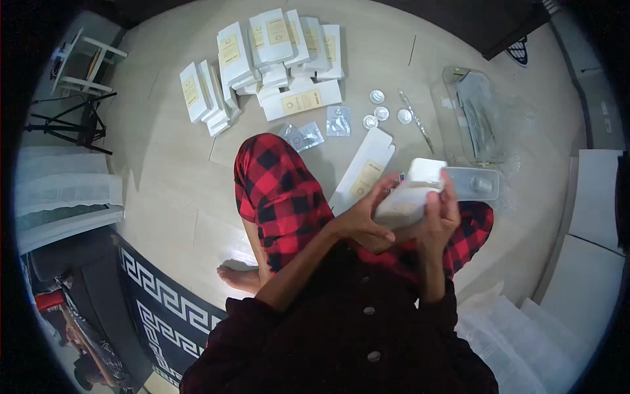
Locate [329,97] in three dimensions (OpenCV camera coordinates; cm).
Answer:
(1.3, -25.6, 45.1)

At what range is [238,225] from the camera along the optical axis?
52.2 cm

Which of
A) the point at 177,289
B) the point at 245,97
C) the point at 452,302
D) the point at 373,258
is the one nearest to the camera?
the point at 452,302

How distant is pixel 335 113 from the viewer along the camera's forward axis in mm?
474

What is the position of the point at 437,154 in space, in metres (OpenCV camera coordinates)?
(0.306, -0.129, 0.472)

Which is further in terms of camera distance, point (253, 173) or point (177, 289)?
point (177, 289)

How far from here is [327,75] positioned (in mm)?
431

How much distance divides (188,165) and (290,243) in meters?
0.416

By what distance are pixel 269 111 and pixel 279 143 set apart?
12.0 centimetres

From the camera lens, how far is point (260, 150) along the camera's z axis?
0.397 meters

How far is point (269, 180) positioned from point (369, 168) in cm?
24.2

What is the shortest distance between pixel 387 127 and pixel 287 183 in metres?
0.287

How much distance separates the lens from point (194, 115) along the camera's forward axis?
0.400 meters

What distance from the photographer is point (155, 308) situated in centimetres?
59.1

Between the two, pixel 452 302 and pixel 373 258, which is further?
pixel 373 258

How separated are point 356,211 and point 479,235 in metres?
0.325

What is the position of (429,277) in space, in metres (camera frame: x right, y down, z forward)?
(0.178, 0.128, 0.289)

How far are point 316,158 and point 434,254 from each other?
13.86 inches

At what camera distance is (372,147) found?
475 millimetres

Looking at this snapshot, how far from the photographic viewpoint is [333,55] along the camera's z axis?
0.421 metres

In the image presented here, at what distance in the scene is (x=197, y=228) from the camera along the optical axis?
52.8cm

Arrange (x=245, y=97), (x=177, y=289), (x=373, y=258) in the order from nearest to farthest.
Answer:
(x=373, y=258)
(x=245, y=97)
(x=177, y=289)

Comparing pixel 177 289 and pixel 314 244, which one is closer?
pixel 314 244
